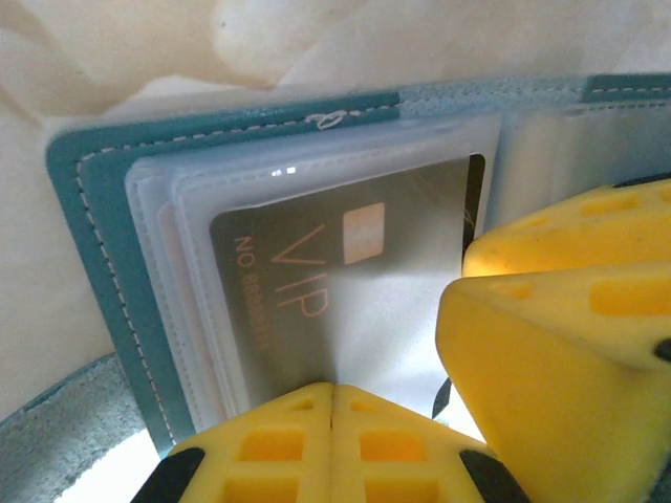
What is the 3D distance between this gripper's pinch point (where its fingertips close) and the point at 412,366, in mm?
21

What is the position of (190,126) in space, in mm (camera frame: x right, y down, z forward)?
(-22, -20, 64)

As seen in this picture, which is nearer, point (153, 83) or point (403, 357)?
point (153, 83)

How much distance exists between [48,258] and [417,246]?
0.07 metres

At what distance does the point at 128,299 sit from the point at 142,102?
0.03 meters

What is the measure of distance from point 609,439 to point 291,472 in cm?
4.1

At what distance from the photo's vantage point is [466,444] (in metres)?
0.07

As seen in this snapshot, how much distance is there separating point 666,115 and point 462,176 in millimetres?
65

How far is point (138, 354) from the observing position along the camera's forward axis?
7.6 cm

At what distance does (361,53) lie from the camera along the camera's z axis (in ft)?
0.23

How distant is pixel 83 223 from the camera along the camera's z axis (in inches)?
2.54

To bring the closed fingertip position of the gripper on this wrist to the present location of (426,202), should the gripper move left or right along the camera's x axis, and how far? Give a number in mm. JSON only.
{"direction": "right", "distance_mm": 18}

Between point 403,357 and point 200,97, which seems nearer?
point 200,97

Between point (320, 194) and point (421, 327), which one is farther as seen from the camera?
point (421, 327)

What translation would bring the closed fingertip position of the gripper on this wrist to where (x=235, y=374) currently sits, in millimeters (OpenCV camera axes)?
(-19, -11, -15)

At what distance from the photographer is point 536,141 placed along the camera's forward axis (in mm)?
88

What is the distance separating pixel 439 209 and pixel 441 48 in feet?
0.10

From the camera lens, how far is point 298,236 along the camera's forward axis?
6.9cm

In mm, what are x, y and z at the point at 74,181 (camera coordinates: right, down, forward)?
(-38, -11, 62)

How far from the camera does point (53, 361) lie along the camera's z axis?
7.4 cm

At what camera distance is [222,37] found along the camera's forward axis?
6.2 cm

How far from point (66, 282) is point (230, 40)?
48 millimetres

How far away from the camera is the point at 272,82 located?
0.07m

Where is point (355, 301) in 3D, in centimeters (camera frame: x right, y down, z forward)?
(0.5, 0.9, 8.2)
